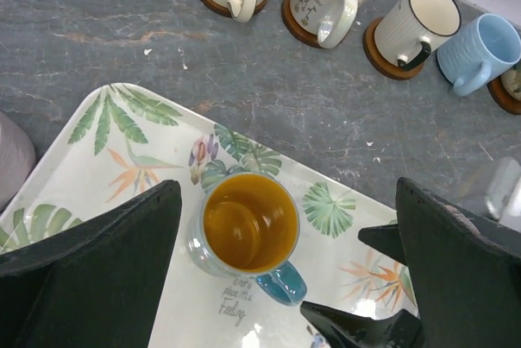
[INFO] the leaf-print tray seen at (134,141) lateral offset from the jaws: 0.170 meters to the left
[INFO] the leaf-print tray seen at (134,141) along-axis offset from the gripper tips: 0.181 meters
